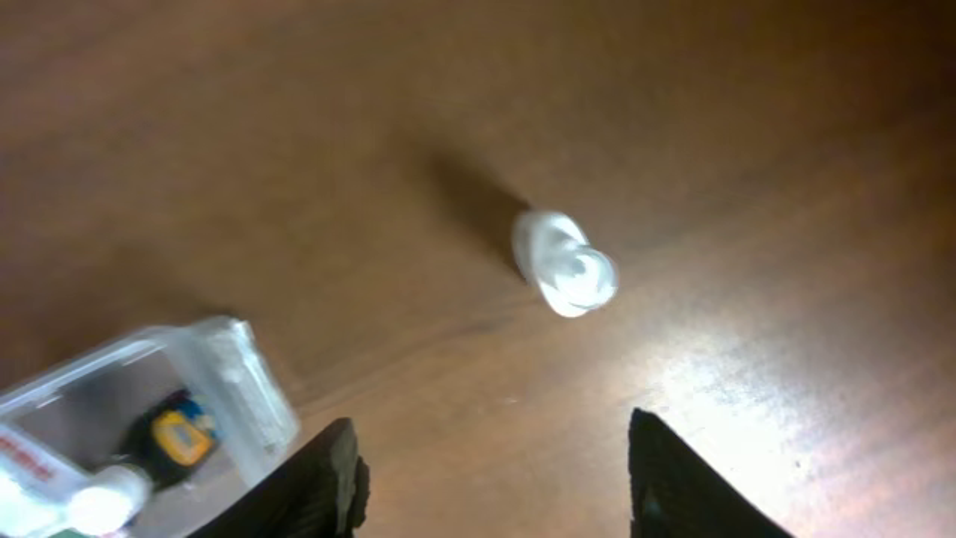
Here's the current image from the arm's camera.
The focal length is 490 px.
**Question:** Would lining up on the white cap near column 105, row 505 mean heading right?
**Answer:** nope

**Question:** How far ahead along the tool axis is the white cap near column 105, row 505 from the TCP, in inches? Number only.
**Answer:** 4.2

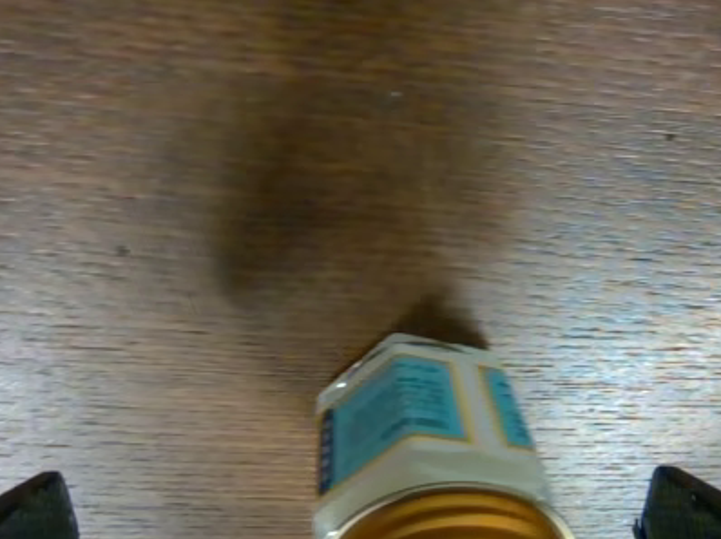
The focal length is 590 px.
**Question:** Would lining up on the small jar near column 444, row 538 mean heading right?
**Answer:** yep

